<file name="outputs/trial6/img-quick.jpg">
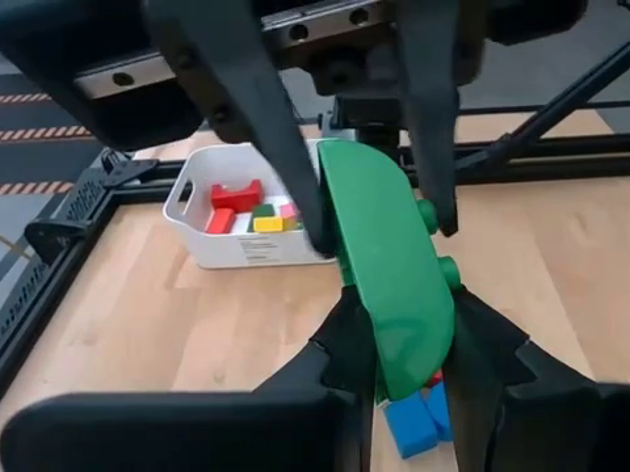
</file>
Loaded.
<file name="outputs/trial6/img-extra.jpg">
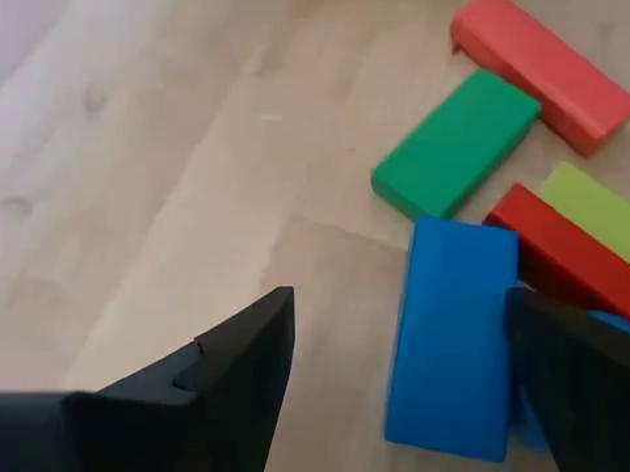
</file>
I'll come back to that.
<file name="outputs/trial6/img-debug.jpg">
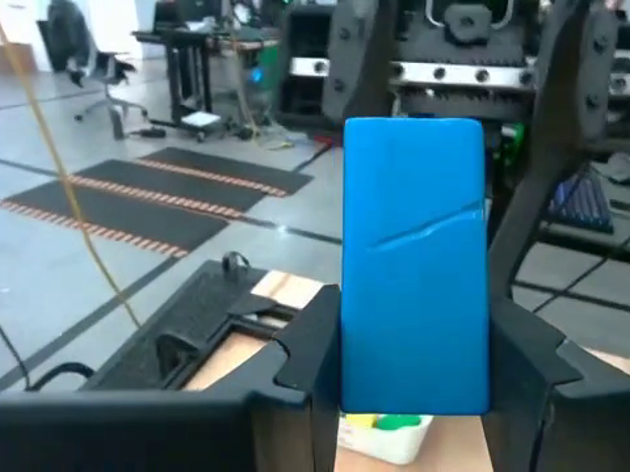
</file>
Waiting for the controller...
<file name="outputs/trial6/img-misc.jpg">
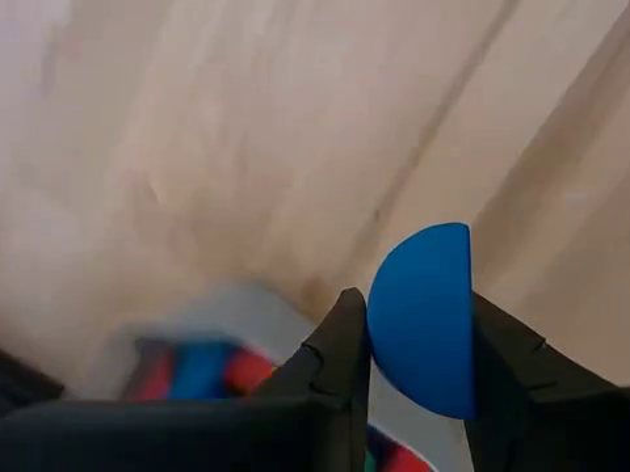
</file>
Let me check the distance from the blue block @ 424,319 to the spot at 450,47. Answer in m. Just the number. 0.162
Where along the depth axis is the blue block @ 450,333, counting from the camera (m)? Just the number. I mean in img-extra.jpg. 0.109
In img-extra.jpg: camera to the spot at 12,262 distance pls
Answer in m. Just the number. 0.163
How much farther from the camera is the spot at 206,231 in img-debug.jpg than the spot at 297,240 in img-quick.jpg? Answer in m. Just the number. 2.259
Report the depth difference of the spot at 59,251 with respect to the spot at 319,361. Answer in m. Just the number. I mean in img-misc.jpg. 0.207
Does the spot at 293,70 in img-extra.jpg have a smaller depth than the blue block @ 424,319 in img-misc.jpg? nope
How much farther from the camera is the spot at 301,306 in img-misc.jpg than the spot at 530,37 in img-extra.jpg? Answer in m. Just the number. 0.100
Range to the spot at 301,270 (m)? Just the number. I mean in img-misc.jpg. 0.247
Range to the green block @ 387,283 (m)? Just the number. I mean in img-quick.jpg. 0.091
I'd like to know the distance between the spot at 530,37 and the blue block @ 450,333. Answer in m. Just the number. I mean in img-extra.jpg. 0.120
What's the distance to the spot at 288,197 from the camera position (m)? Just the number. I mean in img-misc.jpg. 0.236
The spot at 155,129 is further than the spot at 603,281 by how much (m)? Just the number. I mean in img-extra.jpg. 0.066
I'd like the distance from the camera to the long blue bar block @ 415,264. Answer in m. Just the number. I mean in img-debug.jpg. 0.086
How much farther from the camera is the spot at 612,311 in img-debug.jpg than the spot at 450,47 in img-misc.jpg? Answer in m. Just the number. 1.860
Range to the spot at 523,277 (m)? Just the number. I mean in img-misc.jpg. 0.223
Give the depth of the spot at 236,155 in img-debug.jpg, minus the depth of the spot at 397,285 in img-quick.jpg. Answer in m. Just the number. 3.834
